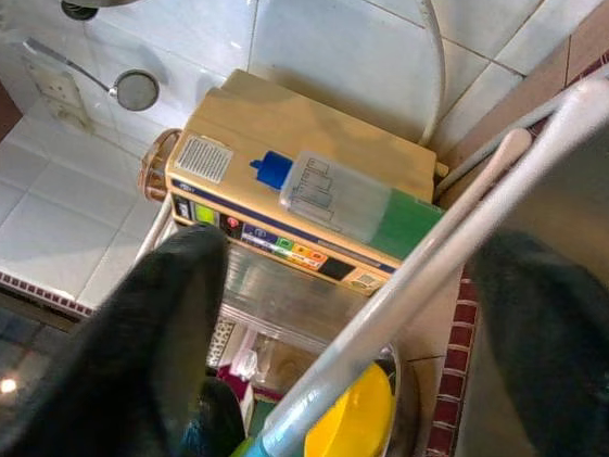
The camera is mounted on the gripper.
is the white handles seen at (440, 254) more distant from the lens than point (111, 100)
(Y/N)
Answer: N.
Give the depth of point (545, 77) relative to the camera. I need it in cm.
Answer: Its depth is about 36 centimetres.
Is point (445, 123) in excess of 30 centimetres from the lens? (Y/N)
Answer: Y.
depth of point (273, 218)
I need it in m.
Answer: Approximately 0.43 metres.
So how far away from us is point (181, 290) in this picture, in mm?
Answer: Maybe 73 millimetres.
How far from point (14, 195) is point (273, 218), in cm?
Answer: 81 centimetres or so.
